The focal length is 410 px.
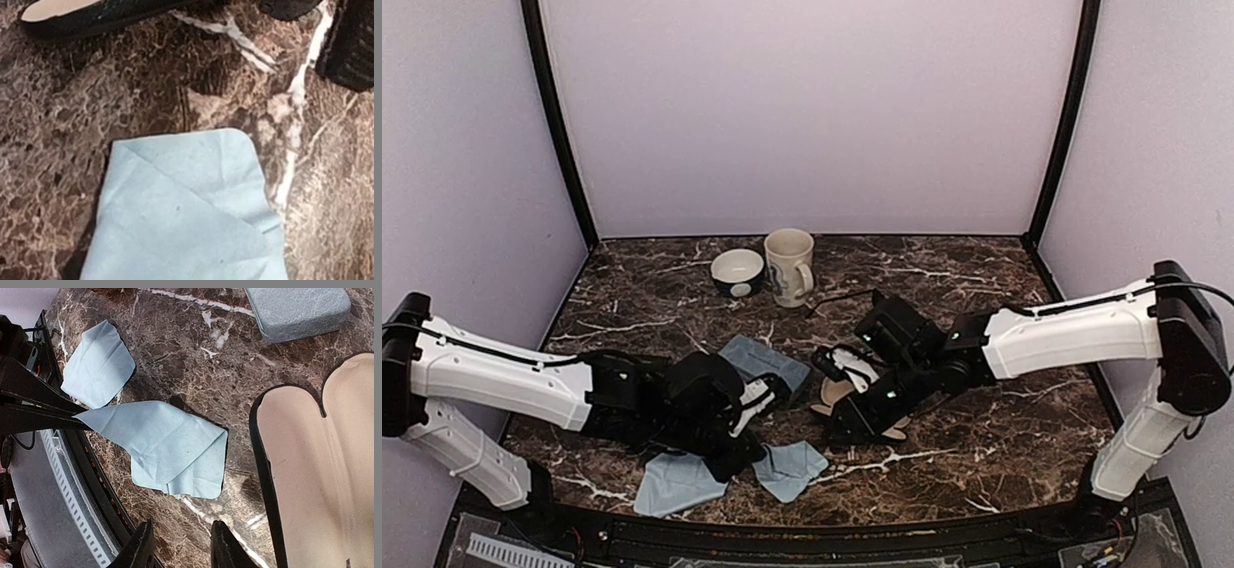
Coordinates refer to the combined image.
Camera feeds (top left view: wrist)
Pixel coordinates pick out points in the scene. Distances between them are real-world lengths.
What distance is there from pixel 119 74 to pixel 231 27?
5.7 cm

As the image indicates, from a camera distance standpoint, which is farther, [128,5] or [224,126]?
[224,126]

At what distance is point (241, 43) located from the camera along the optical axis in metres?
0.184

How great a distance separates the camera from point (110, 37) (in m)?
0.173

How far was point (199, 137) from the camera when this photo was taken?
0.546 feet

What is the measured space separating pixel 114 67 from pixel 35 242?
79 mm

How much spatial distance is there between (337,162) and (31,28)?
13.8cm

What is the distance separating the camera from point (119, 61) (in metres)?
0.171

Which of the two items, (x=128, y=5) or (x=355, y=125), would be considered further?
(x=355, y=125)

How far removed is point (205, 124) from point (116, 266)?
6.9 centimetres

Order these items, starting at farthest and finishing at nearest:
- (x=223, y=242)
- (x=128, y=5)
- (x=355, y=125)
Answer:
(x=355, y=125), (x=223, y=242), (x=128, y=5)

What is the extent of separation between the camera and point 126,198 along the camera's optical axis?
15.0cm

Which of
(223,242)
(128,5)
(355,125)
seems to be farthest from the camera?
(355,125)

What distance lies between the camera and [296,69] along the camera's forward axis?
0.186m

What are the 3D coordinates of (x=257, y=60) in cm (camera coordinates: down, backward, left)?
(-3.7, -18.3, -3.2)

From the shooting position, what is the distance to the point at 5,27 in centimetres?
16.6

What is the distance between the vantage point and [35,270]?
5.57 inches

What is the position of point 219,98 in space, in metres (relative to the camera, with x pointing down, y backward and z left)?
(-0.018, -0.174, -0.014)

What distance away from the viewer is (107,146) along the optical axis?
160 mm

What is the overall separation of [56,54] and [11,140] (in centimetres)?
4.1

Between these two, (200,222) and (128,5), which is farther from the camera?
(200,222)

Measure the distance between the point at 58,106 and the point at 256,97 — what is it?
3.31 inches

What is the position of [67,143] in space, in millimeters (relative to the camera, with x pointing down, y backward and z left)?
(1, -157, 47)
